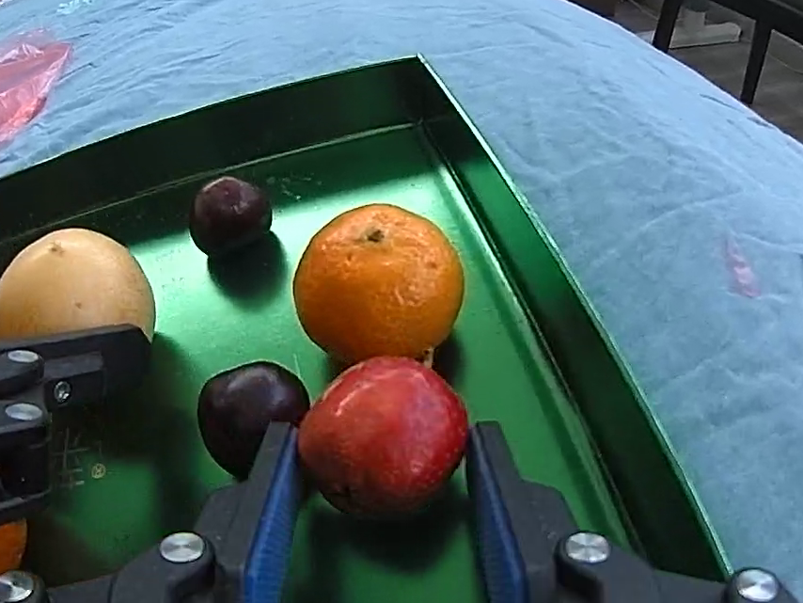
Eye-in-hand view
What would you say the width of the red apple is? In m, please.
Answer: Maybe 0.034 m.
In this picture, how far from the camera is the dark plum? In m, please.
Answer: I'd estimate 0.130 m.
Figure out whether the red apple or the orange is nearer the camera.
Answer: Pretty sure it's the red apple.
